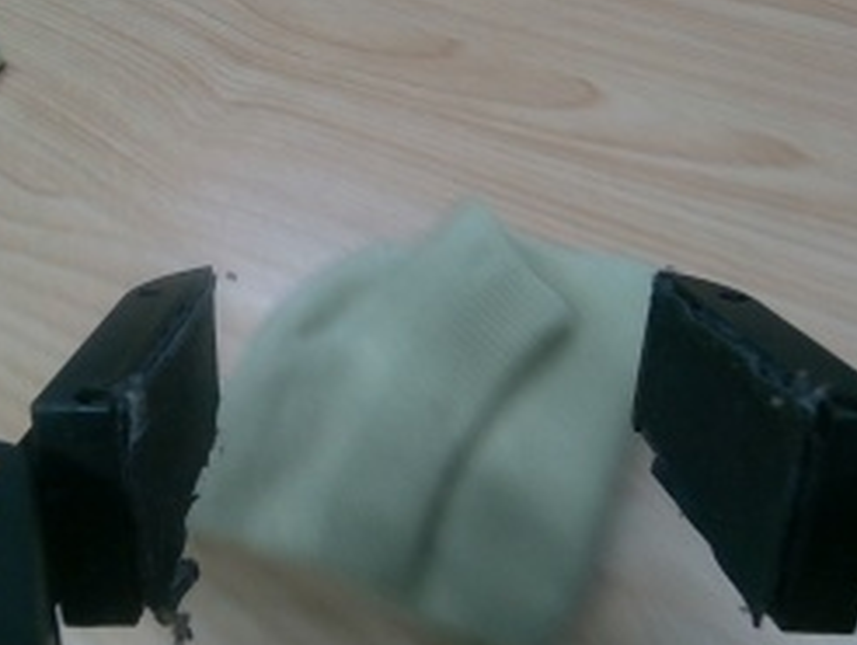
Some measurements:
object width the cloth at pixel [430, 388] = 7 centimetres
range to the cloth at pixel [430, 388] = 12 centimetres
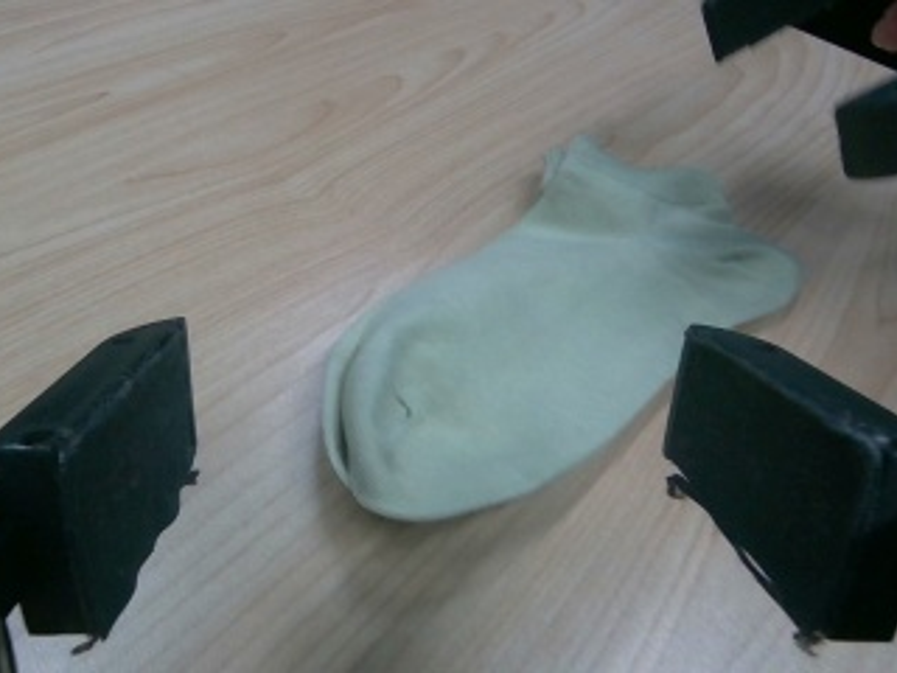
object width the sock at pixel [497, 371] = 7 centimetres
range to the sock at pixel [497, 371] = 18 centimetres
